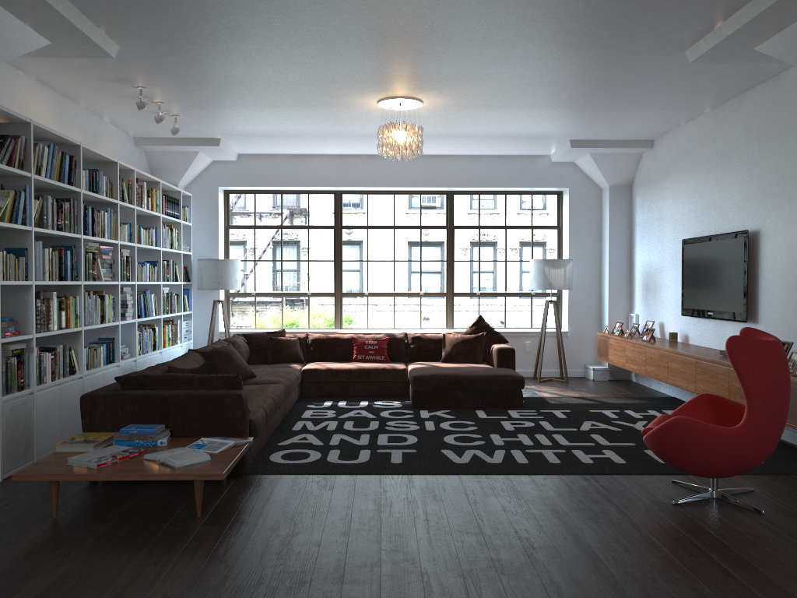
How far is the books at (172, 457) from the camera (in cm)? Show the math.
Edges: (144, 460), (201, 450)
Real size ≈ 32.5 cm
Apparent size = √((201 − 144)² + (460 − 450)²) = 58 px
Focal length ≈ 690 px
Distance = focal length × real size / apparent size = 690 × 32.5 / 58 = 386.6 cm
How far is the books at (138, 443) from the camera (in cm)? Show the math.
Edges: (113, 445), (169, 438)
Real size ≈ 35.4 cm
Apparent size = √((169 − 113)² + (445 − 438)²) = 56 px
Distance = focal length × real size / apparent size = 690 × 35.4 / 56 = 436.2 cm
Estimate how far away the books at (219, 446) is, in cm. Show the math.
Edges: (186, 447), (252, 438)
Real size ≈ 41.3 cm
Apparent size = √((252 − 186)² + (447 − 438)²) = 67 px
Distance = focal length × real size / apparent size = 690 × 41.3 / 67 = 425.3 cm
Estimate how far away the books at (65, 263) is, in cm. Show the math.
Edges: (63, 246), (63, 280)
Real size ≈ 27.7 cm
Apparent size = 280 − 246 = 34 px
Distance = focal length × real size / apparent size = 690 × 27.7 / 34 = 562.1 cm
